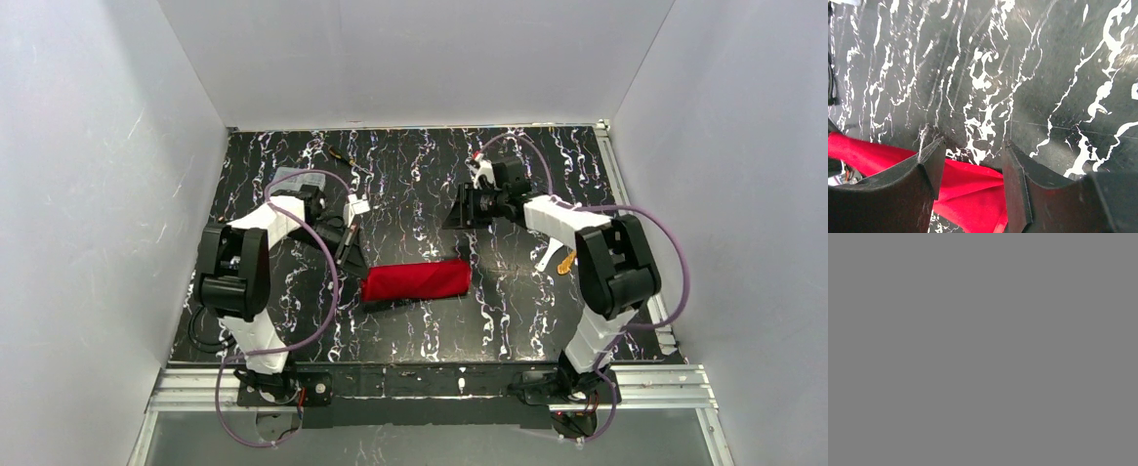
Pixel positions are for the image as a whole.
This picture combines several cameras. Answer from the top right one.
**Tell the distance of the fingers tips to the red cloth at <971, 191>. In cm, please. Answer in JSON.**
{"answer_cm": 10.4}

